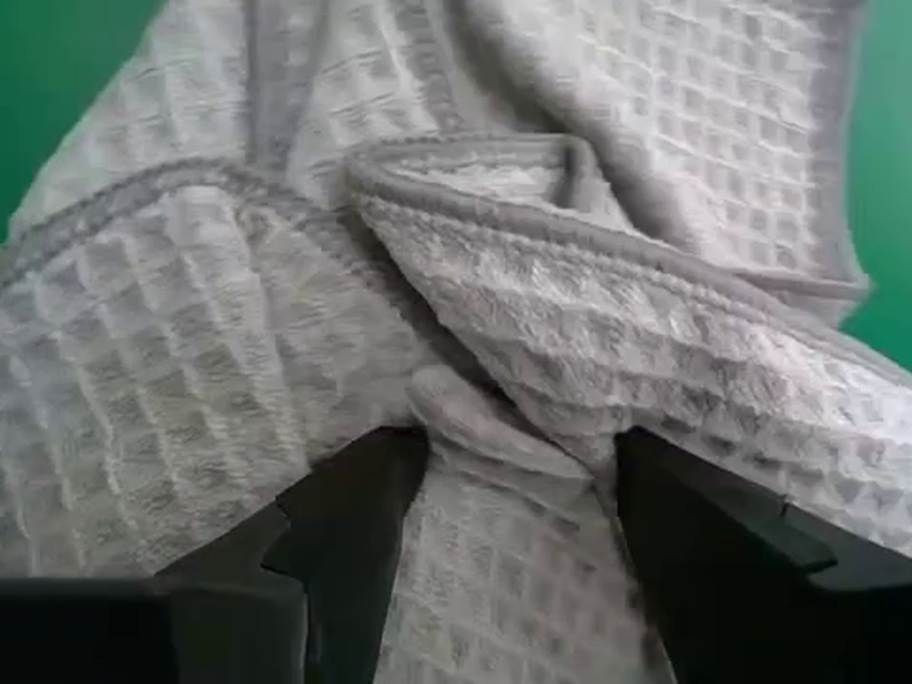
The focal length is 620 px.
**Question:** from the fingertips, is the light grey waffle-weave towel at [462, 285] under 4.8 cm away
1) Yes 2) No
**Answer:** 1

